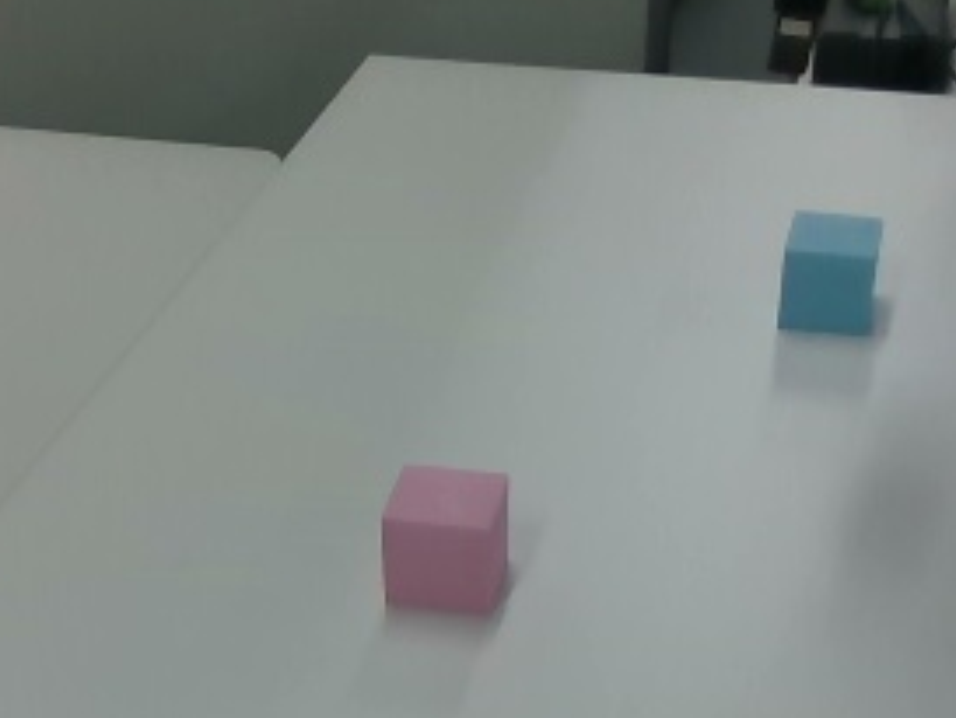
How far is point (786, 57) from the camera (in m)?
1.18
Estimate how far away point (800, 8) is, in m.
1.14
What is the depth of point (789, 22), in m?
1.16
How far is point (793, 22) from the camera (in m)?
1.16
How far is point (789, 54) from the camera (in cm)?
117.6
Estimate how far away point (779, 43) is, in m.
1.18
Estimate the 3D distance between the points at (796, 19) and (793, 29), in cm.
0.8
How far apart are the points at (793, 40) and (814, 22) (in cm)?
1.4
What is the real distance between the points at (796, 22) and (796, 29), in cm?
0.5
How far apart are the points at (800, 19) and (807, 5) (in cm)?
2.4
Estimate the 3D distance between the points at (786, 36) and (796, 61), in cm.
1.6
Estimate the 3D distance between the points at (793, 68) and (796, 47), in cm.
1.8
